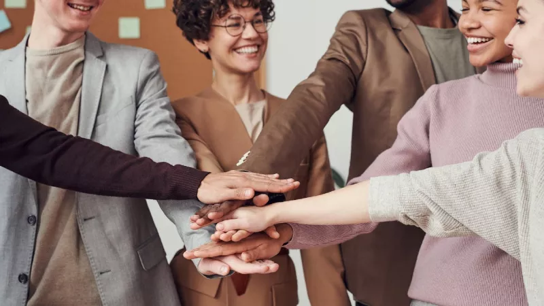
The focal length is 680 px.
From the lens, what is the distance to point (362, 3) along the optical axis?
311 centimetres

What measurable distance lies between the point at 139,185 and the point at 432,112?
662mm

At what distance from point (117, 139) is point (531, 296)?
3.24ft

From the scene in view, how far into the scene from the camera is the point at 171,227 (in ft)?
10.6

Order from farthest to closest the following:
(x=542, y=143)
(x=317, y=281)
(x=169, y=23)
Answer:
1. (x=169, y=23)
2. (x=317, y=281)
3. (x=542, y=143)

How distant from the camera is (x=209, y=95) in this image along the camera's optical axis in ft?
6.33

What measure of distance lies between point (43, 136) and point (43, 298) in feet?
1.24

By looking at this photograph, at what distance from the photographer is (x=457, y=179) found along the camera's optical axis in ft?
3.93

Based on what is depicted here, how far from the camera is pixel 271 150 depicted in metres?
1.62

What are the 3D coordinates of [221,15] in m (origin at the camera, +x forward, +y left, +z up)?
(1.90, 0.14, 0.38)

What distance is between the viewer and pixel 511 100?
1.43 metres

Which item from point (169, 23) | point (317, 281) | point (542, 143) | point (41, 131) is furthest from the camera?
point (169, 23)

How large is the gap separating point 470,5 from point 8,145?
3.60ft

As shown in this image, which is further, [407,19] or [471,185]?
[407,19]

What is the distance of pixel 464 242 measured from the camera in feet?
4.60

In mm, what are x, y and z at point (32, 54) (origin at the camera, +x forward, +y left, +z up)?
(1655, 578, 239)

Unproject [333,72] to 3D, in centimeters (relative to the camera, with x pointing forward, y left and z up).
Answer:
(180, -16, 21)

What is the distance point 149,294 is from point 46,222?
301 mm

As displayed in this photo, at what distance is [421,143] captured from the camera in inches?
59.8

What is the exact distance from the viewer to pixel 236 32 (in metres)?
1.90

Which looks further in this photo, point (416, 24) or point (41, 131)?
point (416, 24)

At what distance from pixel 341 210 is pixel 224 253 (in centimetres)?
28

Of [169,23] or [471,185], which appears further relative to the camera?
[169,23]
